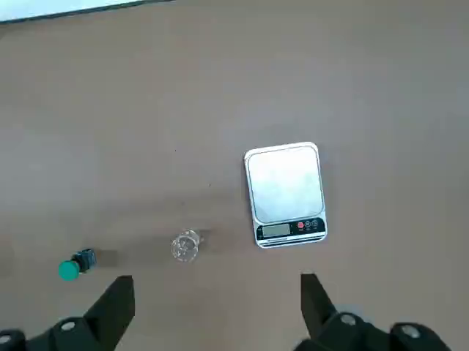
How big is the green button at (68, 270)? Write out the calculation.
Physical size ≈ 3.9 cm
Edges: (58, 270), (79, 270)
Size in pixels = 79 - 58 = 21 px
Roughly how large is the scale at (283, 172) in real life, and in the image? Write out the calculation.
Physical size ≈ 20.7 cm
Edges: (279, 145), (293, 244)
Size in pixels = √((293 - 279)² + (244 - 145)²) = 100 px
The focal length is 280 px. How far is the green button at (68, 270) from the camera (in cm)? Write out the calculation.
Depth = focal length · physical size / size in pixels = 280 · 3.9 / 21 = 52.0 cm
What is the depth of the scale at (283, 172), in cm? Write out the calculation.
Depth = focal length · physical size / size in pixels = 280 · 20.7 / 100 = 58.0 cm
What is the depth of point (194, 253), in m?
0.60
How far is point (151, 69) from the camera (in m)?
0.58
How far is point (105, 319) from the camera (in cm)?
10.9
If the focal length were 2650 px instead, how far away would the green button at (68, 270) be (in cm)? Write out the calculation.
Depth = focal length · physical size / size in pixels = 2650 · 3.9 / 21 = 492.1 cm
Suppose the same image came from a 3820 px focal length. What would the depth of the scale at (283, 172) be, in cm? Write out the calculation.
Depth = focal length · physical size / size in pixels = 3820 · 20.7 / 100 = 790.7 cm
